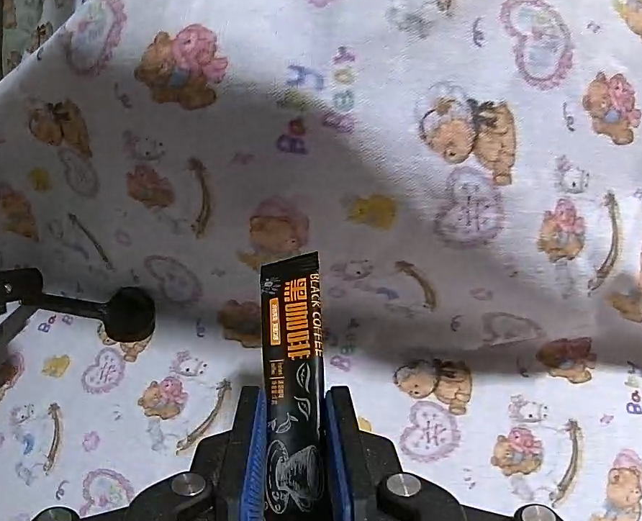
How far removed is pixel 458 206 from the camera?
0.14m

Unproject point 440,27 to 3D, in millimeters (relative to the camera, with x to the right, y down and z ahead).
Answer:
(41, -78, 130)

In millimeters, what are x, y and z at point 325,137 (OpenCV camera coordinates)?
(2, -39, 137)

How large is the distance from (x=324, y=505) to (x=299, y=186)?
103 millimetres

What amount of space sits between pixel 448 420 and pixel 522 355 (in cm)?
5.3

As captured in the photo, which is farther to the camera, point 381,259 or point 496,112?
point 381,259

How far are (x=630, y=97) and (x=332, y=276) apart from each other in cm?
15.3

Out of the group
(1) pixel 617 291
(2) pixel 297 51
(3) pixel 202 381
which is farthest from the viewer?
(3) pixel 202 381

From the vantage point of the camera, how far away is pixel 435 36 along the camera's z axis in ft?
0.43

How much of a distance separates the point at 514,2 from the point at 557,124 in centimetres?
4.8

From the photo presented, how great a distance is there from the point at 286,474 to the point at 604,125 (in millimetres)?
170

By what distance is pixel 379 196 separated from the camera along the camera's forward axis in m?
0.15

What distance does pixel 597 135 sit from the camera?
0.15m

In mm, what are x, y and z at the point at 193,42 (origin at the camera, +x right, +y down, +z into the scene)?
(-41, -73, 130)

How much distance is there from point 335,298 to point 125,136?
0.11 m

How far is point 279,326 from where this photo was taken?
130 millimetres

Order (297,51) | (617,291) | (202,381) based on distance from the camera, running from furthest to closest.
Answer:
(202,381), (617,291), (297,51)

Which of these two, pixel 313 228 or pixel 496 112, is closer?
pixel 496 112

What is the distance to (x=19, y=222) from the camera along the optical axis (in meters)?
0.22

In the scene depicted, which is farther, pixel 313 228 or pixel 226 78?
pixel 313 228

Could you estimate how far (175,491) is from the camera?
0.225ft

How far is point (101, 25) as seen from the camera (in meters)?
0.13

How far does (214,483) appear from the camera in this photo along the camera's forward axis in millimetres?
74
